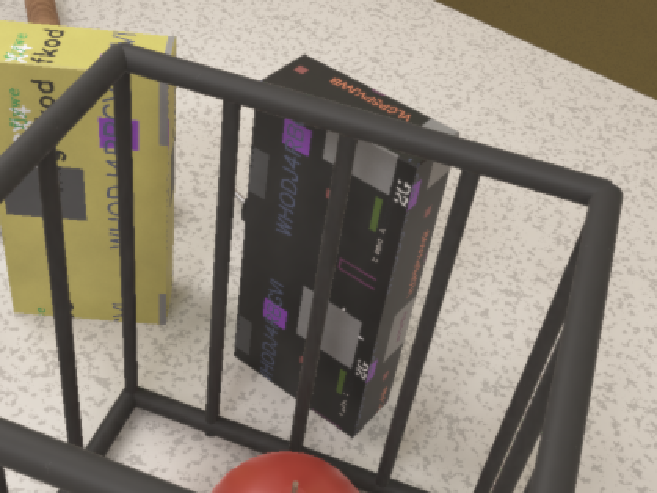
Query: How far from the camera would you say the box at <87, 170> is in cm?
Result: 47.7cm
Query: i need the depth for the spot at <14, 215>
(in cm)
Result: 49.7cm
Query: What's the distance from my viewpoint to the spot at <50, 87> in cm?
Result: 44.3cm
